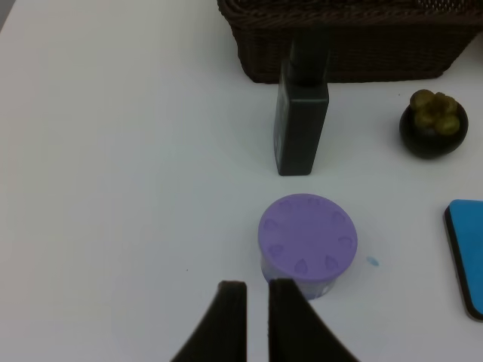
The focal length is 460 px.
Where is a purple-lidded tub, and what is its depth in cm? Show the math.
Pixel: (307, 237)
Opposite edges: (259, 223), (350, 263)
Apparent size = sqrt((350 - 259)^2 + (263 - 223)^2) = 99 px
True size ≈ 7.4 cm
Depth = focal length * true size / apparent size = 460 * 7.4 / 99 = 34.4 cm
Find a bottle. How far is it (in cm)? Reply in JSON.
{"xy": [303, 103], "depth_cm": 36.9}
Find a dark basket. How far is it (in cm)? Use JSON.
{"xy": [383, 39], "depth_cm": 46.3}
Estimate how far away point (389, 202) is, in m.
0.43
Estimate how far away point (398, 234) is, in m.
0.41
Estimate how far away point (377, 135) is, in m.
0.48
